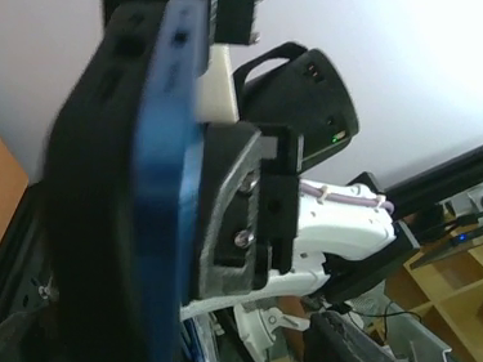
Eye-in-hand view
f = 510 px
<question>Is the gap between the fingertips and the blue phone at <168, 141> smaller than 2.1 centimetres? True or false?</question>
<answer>False.</answer>
